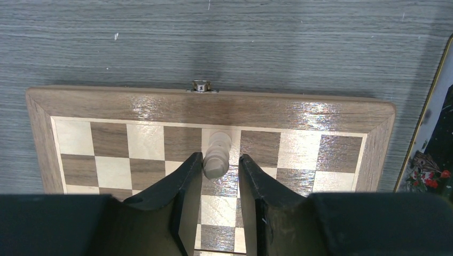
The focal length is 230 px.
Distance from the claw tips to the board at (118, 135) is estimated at 92 mm.
